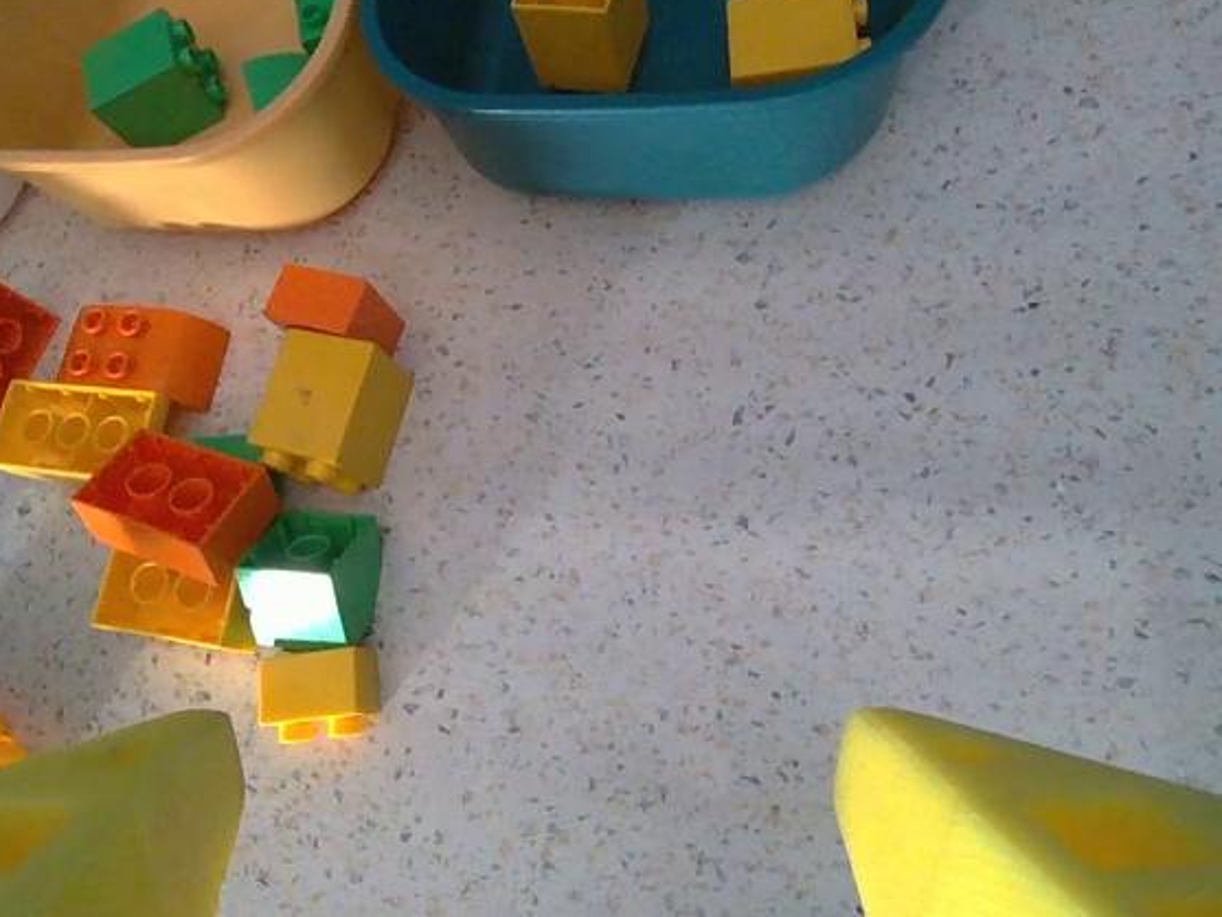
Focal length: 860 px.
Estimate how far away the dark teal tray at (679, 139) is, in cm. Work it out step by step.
Actual size ≈ 14.2 cm
Edges: (371, 48), (907, 48)
Size in the image = 907 − 371 = 536 px
Depth = focal length × actual size / size in the image = 860 × 14.2 / 536 = 22.8 cm
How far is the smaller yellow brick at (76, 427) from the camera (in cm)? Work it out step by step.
Actual size ≈ 3.3 cm
Edges: (72, 479), (80, 387)
Size in the image = √((80 − 72)² + (479 − 387)²) = 92 px
Depth = focal length × actual size / size in the image = 860 × 3.3 / 92 = 30.8 cm
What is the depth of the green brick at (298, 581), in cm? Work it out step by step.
Actual size ≈ 4.1 cm
Edges: (238, 581), (378, 581)
Size in the image = 378 − 238 = 140 px
Depth = focal length × actual size / size in the image = 860 × 4.1 / 140 = 25.2 cm
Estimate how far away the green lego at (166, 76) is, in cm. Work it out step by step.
Actual size ≈ 5.0 cm
Edges: (97, 115), (212, 51)
Size in the image = √((212 − 97)² + (115 − 51)²) = 132 px
Depth = focal length × actual size / size in the image = 860 × 5.0 / 132 = 32.6 cm
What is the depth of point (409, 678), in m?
0.255
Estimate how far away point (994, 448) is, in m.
0.232
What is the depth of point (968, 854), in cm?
6.7
